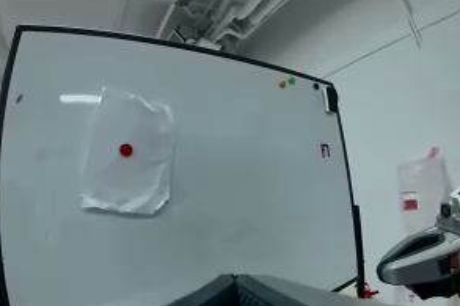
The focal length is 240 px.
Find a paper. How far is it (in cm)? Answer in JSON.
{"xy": [131, 143], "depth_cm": 56.2}
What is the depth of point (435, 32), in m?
1.120
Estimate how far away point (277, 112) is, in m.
0.828
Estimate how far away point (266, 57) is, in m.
2.419
